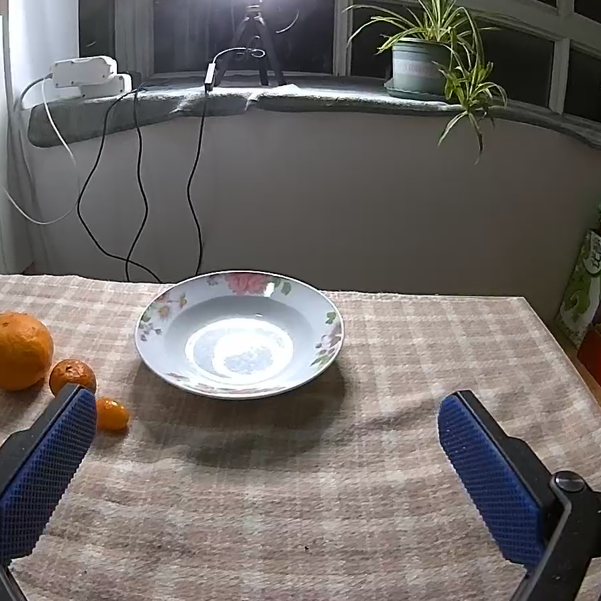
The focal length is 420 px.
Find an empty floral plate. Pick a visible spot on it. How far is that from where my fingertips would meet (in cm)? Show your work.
Where the fingertips would meet: pixel (267, 387), depth ≈ 12.9 cm
Empty floral plate: pixel (155, 330), depth ≈ 37.4 cm
Ahead = object depth − fingertip depth = 37.4 − 12.9 = 24.5 cm
Right of the fingertips ≈ -10.2 cm
Down from the fingertips ≈ 1.6 cm
Total distance = √(ahead² + right² + down²) = √(24.5² + (-10.2)² + 1.6²) = 26.6 cm
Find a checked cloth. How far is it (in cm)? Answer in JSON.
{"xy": [262, 555], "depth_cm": 20.9}
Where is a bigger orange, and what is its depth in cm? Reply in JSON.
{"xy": [14, 351], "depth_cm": 30.1}
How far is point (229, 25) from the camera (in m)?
1.232
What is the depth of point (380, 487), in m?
0.250
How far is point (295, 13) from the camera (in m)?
1.149
